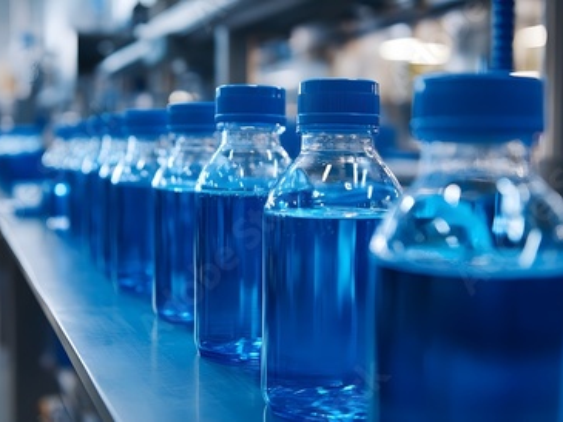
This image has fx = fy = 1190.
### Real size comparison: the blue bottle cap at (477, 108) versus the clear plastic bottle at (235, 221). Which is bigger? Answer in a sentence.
The clear plastic bottle is the bigger object.

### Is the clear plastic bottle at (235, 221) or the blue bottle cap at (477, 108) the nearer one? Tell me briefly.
The blue bottle cap, it seems.

